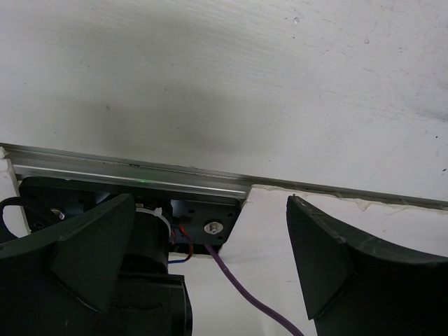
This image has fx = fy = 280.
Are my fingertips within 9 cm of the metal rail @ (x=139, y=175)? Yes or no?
no
